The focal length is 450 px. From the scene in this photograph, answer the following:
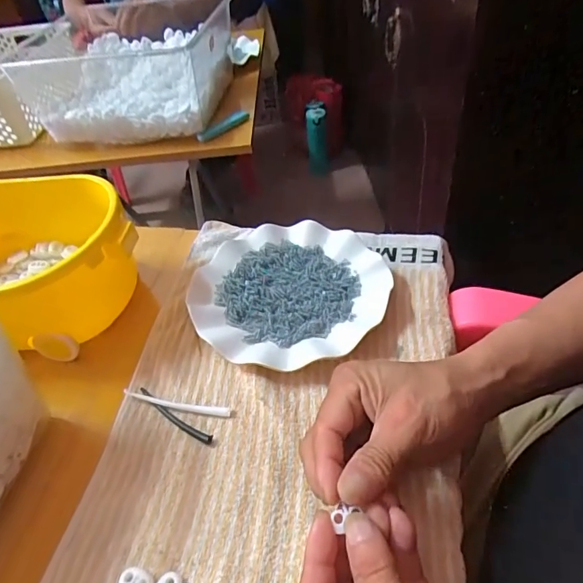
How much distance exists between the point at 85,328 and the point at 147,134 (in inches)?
16.00

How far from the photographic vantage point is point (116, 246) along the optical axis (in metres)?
0.39

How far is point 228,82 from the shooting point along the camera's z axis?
86.6 cm

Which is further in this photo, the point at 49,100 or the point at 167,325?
the point at 49,100

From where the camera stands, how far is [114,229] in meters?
0.39

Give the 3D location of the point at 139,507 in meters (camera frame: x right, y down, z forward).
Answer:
(-0.108, 0.154, 0.318)

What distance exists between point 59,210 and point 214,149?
279 mm

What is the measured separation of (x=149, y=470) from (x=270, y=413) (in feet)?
0.33

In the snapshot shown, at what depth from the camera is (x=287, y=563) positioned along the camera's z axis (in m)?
0.28

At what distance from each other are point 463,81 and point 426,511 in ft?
3.49

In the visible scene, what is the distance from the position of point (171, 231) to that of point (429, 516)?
411 mm

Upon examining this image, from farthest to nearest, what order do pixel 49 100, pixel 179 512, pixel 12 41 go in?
pixel 12 41
pixel 49 100
pixel 179 512

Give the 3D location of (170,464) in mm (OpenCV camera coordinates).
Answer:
(-90, 130, 335)

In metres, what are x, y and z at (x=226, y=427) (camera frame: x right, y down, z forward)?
(-0.051, 0.107, 0.354)

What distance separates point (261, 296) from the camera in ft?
1.41

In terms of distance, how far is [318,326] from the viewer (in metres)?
0.40

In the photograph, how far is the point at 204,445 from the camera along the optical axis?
13.54 inches

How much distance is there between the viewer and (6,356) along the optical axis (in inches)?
12.29

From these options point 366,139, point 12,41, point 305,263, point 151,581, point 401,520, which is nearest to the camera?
point 401,520

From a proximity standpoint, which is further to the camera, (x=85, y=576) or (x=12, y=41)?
(x=12, y=41)

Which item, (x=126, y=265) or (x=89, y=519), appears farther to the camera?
(x=126, y=265)

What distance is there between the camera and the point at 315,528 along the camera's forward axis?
0.24 metres

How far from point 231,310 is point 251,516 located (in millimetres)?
183
